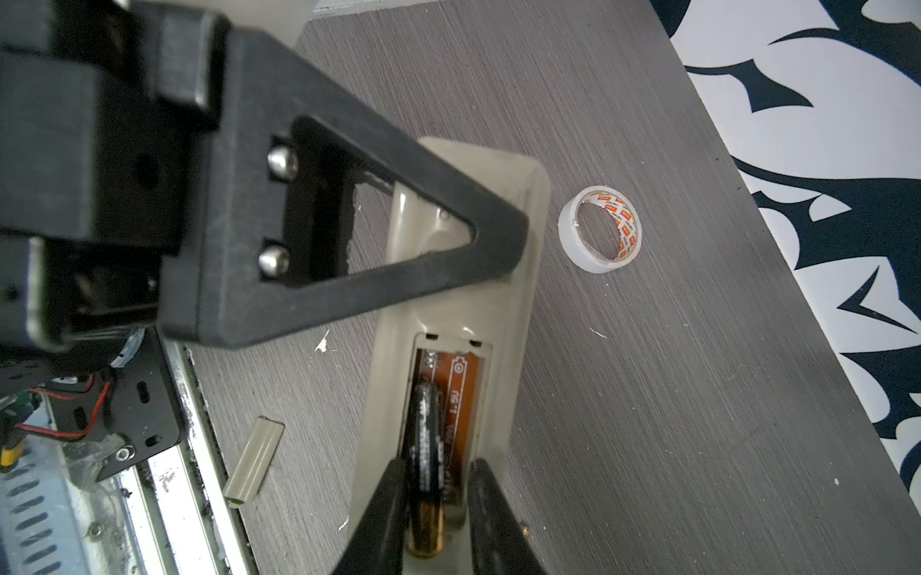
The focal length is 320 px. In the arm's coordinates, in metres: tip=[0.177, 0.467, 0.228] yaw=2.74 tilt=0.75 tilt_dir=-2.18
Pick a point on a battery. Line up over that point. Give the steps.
Battery: pixel (423, 448)
Spot straight below the gripper: (391, 413)
Error right in the image ≈ -0.004 m
Error up in the image ≈ 0.008 m (measured in the arm's xy plane; from this camera angle, the point appears below the landing spot)
Image right, in the arm's axes = (cos(yaw), sin(yaw)) = (cos(2.74), sin(2.74)) = (-0.920, 0.391)
Image up, in the arm's axes = (-sin(yaw), cos(yaw)) = (-0.391, -0.920)
Move = error right · image right + error up · image up = -0.004 · (-0.920, 0.391) + 0.008 · (-0.391, -0.920) = (0.001, -0.009) m
Goal = tip + move = (0.177, 0.467) + (0.001, -0.009) = (0.178, 0.458) m
Length of the move = √(0.001² + (-0.009)²) = 0.009 m
Already lined up (within 0.02 m)? 0.009 < 0.02, so yes
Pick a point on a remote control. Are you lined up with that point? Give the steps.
Remote control: pixel (509, 308)
Spot straight below the gripper: (391, 413)
Error right in the image ≈ 0.020 m
Error up in the image ≈ 0.044 m
Image right, in the arm's axes = (cos(yaw), sin(yaw)) = (cos(2.74), sin(2.74)) = (-0.920, 0.391)
Image up, in the arm's axes = (-sin(yaw), cos(yaw)) = (-0.391, -0.920)
Move = error right · image right + error up · image up = 0.020 · (-0.920, 0.391) + 0.044 · (-0.391, -0.920) = (-0.036, -0.033) m
Goal = tip + move = (0.177, 0.467) + (-0.036, -0.033) = (0.141, 0.434) m
Length of the move = √((-0.036)² + (-0.033)²) = 0.049 m
Lined up (within 0.02 m)? 0.049 ≥ 0.02, so no
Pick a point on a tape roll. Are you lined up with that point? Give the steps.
Tape roll: pixel (567, 234)
Spot straight below the gripper: (391, 413)
Error right in the image ≈ 0.189 m
Error up in the image ≈ 0.175 m
Image right, in the arm's axes = (cos(yaw), sin(yaw)) = (cos(2.74), sin(2.74)) = (-0.920, 0.391)
Image up, in the arm's axes = (-sin(yaw), cos(yaw)) = (-0.391, -0.920)
Move = error right · image right + error up · image up = 0.189 · (-0.920, 0.391) + 0.175 · (-0.391, -0.920) = (-0.242, -0.087) m
Goal = tip + move = (0.177, 0.467) + (-0.242, -0.087) = (-0.065, 0.380) m
Length of the move = √((-0.242)² + (-0.087)²) = 0.257 m
Lined up (within 0.02 m)? 0.257 ≥ 0.02, so no
